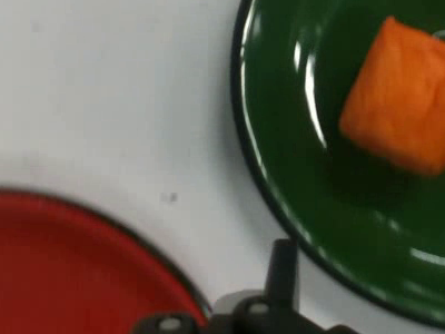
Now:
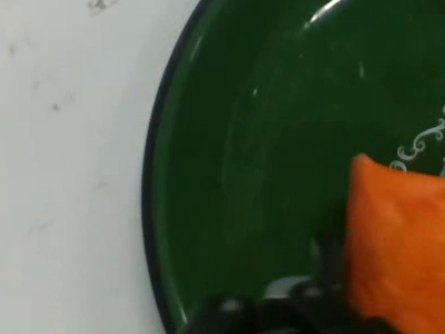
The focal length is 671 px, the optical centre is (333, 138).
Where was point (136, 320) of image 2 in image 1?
[197, 88]
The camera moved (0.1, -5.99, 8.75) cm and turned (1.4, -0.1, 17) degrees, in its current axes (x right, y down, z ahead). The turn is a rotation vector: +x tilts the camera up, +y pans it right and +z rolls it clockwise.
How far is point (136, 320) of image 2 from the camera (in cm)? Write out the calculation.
Same point in image 1: (197, 88)
Lens distortion: small
Corrected for the turn = (197, 88) rotated by (-1.4, 0.1, -17) degrees = (192, 146)
Disparity in y = 146 - 320 = -174 px
Pixels from centre = 146 - 138 = 8 px
Depth = (focal length · move down - pixels from centre · move ahead) / disparity = (671 · (-5.99) - 8 · 8.75) / (-174) = (-4019.29 - 70) / (-174) = -4089.29 / (-174) = 23.5 cm
